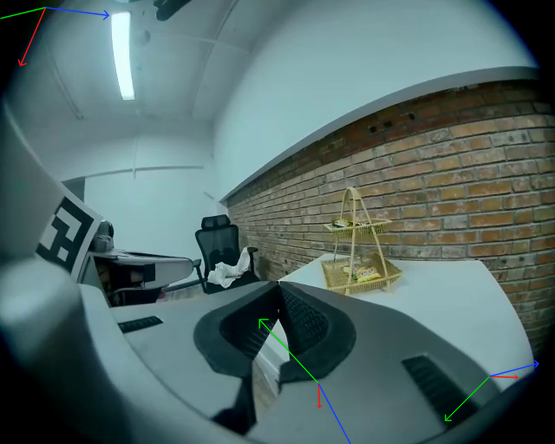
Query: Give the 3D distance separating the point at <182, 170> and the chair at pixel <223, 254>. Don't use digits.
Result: one hundred sixty-eight centimetres
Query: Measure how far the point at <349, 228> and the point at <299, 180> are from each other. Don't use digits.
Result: sixty centimetres
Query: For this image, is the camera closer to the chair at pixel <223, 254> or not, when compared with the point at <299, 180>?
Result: no
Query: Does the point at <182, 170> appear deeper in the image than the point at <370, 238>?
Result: yes
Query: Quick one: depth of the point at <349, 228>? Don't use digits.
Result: thirty-five centimetres
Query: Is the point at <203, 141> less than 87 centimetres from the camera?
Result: no
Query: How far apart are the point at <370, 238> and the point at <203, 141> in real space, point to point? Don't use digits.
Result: two hundred eighty-eight centimetres
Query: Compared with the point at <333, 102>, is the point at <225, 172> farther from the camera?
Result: yes
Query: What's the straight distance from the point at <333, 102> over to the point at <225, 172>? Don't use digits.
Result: one hundred fifty-nine centimetres
